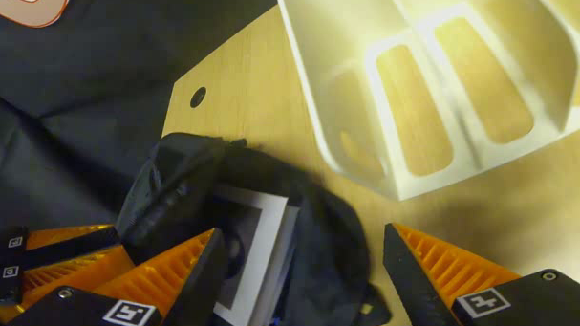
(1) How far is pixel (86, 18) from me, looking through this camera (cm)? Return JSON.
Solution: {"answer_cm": 48.3}
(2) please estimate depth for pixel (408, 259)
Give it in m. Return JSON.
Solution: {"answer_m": 0.119}
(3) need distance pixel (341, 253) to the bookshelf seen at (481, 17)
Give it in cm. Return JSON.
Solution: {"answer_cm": 31.7}
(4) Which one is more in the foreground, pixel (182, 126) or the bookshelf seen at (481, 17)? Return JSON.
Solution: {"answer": "bookshelf seen at (481, 17)"}
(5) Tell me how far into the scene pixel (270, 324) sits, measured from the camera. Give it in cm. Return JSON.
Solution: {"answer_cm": 27.5}
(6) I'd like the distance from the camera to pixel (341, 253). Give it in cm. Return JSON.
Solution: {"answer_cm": 26.3}
